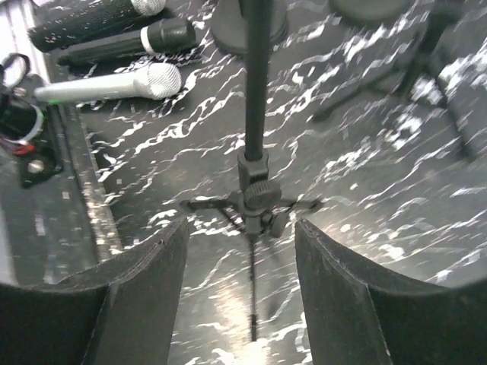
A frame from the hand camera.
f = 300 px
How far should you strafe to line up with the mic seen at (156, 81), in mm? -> 115 mm to the left
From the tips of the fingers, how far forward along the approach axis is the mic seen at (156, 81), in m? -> 0.277 m
